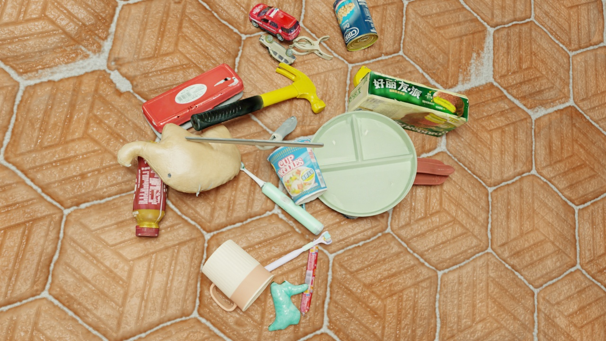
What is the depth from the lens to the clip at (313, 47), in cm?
97.5
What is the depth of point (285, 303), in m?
0.824
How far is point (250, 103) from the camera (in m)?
0.851
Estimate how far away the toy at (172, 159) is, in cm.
79.1
